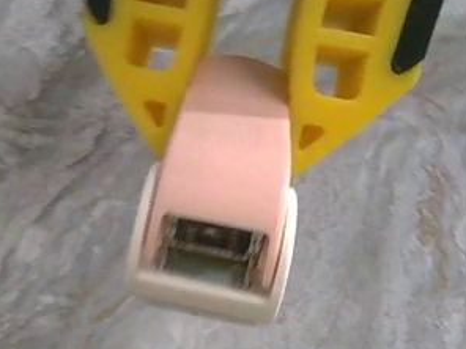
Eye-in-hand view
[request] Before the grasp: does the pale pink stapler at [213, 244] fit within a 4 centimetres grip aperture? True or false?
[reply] True.
